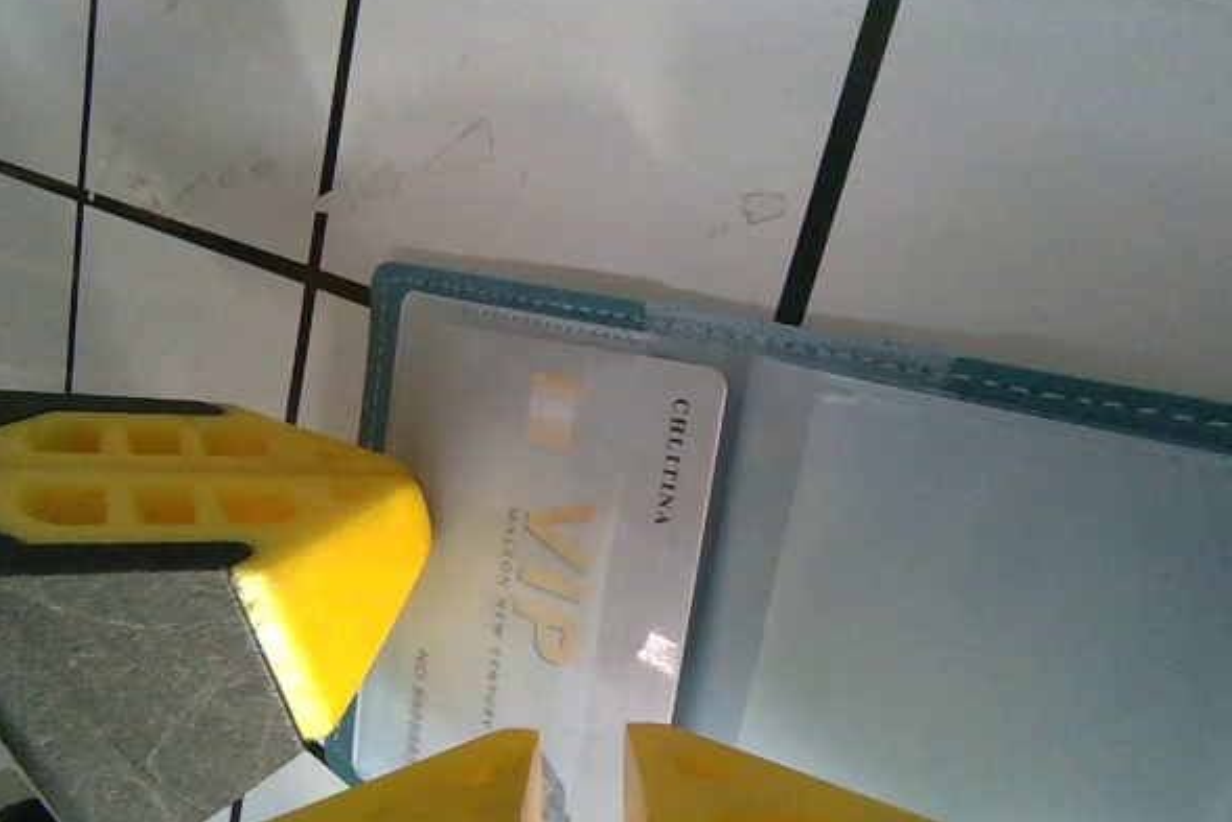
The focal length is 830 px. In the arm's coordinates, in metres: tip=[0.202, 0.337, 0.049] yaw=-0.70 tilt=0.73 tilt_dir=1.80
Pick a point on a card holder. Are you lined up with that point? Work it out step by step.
Card holder: pixel (965, 576)
Where the gripper would land, going straight down: (699, 698)
Error right in the picture ≈ 0.034 m
Error up in the picture ≈ 0.021 m
Picture right, in the arm's axes = (cos(yaw), sin(yaw)) = (cos(-0.70), sin(-0.70)) = (0.765, -0.644)
Picture up, in the arm's axes = (-sin(yaw), cos(yaw)) = (0.644, 0.765)
Move = error right × picture right + error up × picture up = 0.034 × (0.765, -0.644) + 0.021 × (0.644, 0.765) = (0.040, -0.006) m
New position = tip + move = (0.202, 0.337) + (0.040, -0.006) = (0.242, 0.331) m
Length of the move = √(0.040² + (-0.006)²) = 0.040 m
Lined up (within 0.02 m)? 0.040 ≥ 0.02, so no
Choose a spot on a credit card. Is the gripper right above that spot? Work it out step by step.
Credit card: pixel (559, 457)
Where the gripper would land, going straight down: (699, 698)
Error right in the picture ≈ -0.023 m
Error up in the picture ≈ 0.035 m
Picture right, in the arm's axes = (cos(yaw), sin(yaw)) = (cos(-0.70), sin(-0.70)) = (0.765, -0.644)
Picture up, in the arm's axes = (-sin(yaw), cos(yaw)) = (0.644, 0.765)
Move = error right × picture right + error up × picture up = -0.023 × (0.765, -0.644) + 0.035 × (0.644, 0.765) = (0.005, 0.042) m
New position = tip + move = (0.202, 0.337) + (0.005, 0.042) = (0.207, 0.379) m
Length of the move = √(0.005² + 0.042²) = 0.042 m
Lined up (within 0.02 m)? 0.042 ≥ 0.02, so no
